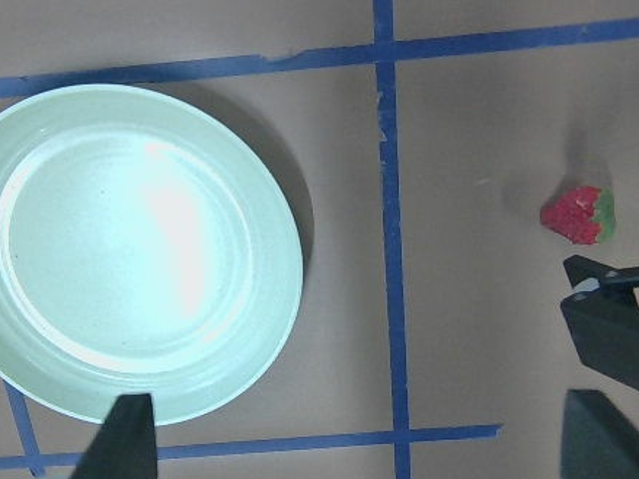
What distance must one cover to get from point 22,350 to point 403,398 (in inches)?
8.96

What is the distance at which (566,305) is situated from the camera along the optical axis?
0.907 ft

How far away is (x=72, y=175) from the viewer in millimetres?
363

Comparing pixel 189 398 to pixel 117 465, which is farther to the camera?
pixel 189 398

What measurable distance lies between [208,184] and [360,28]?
0.112m

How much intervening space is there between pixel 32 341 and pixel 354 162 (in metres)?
0.212

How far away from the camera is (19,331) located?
0.388 meters

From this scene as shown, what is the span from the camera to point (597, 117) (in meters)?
0.359

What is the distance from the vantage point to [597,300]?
26.9 cm

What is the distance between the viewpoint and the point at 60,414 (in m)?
0.424

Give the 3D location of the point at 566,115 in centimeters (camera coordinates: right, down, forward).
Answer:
(12.9, -6.5, 35.8)

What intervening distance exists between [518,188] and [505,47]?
7.6 centimetres

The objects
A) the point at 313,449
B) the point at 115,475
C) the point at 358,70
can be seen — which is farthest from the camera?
the point at 313,449

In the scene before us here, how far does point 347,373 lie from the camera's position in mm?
414

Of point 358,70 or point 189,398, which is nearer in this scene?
point 358,70

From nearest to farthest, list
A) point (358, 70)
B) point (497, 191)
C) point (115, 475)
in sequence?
point (115, 475) → point (358, 70) → point (497, 191)

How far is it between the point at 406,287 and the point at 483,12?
0.504 feet

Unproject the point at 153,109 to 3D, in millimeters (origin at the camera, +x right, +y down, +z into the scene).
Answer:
(-83, -65, 339)

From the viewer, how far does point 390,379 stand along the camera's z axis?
415 millimetres

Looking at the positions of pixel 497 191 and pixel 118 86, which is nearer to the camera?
pixel 118 86

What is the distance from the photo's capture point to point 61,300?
38.8 cm

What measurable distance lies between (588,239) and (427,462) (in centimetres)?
18.0

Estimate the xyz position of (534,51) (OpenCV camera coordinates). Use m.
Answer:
(0.109, -0.095, 0.347)
